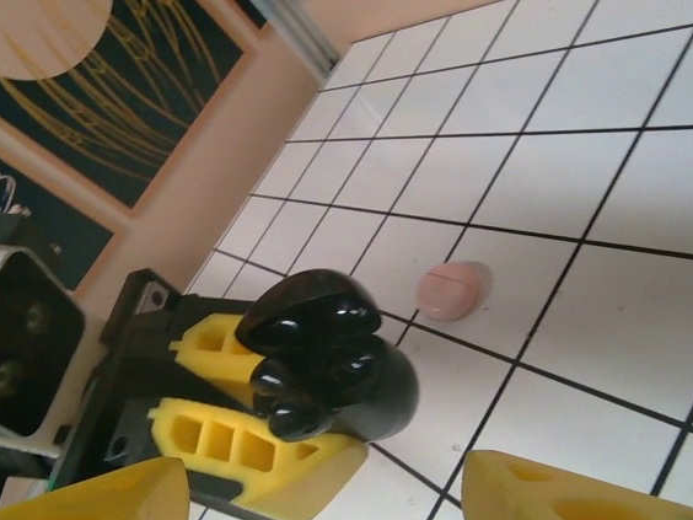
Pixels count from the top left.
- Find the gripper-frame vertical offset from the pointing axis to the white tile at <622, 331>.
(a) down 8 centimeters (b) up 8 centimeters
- a
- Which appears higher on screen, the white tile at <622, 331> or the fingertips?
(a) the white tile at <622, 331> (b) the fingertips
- a
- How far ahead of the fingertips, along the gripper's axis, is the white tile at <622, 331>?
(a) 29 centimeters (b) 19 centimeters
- b
